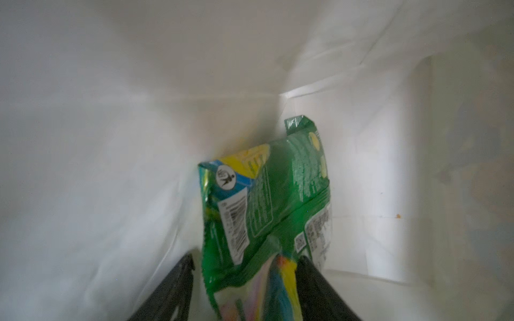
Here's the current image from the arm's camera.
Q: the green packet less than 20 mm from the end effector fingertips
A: nope
